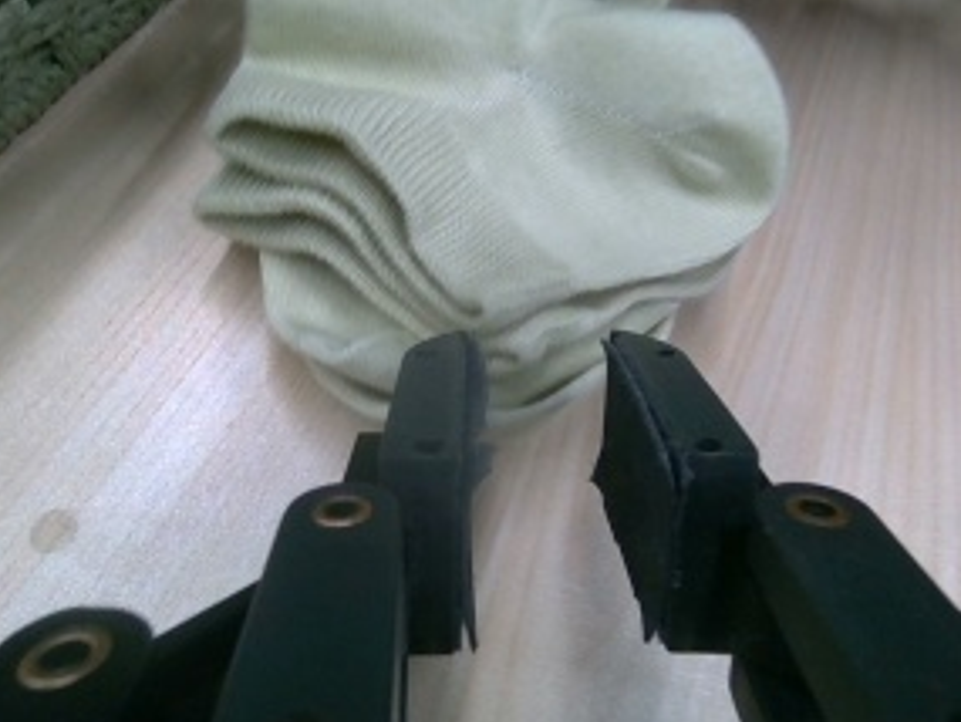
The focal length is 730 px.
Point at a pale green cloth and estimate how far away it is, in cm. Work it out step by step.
Position in the image: (500, 136)
Edge pixels: (217, 182), (780, 182)
Apparent span = 780 - 217 = 563 px
Physical span: about 8.4 cm
Distance from the camera = focal length * physical span / apparent span = 730 * 8.4 / 563 = 10.9 cm
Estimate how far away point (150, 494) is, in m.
0.112
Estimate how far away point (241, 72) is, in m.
0.104
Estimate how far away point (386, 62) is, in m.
0.102
